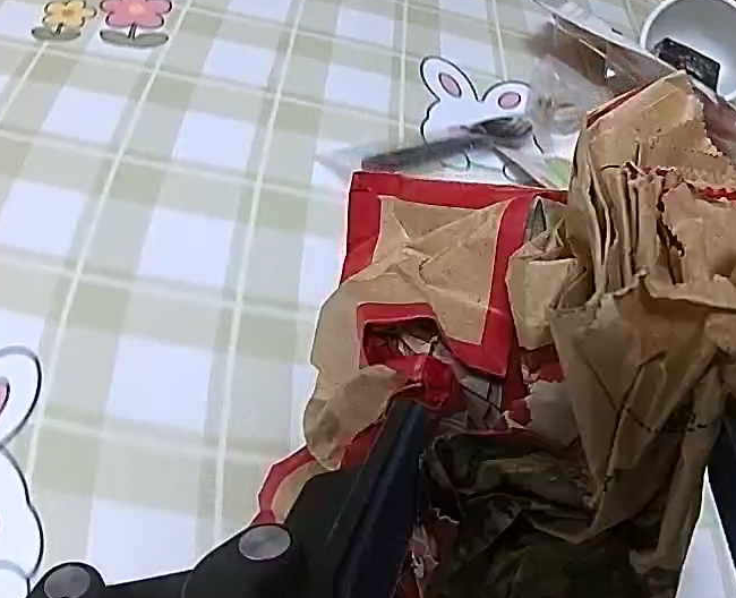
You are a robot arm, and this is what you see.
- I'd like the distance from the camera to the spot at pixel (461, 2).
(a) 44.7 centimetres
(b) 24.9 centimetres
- (a) 44.7 centimetres
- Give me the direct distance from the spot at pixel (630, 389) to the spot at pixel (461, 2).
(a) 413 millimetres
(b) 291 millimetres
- (a) 413 millimetres
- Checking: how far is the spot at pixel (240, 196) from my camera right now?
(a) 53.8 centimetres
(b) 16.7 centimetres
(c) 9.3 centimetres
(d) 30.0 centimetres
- (d) 30.0 centimetres
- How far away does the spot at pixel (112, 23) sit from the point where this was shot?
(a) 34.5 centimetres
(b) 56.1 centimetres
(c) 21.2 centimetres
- (a) 34.5 centimetres
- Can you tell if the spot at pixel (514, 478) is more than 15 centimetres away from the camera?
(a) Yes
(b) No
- (b) No
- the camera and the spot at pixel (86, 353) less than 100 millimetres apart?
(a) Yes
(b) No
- (b) No
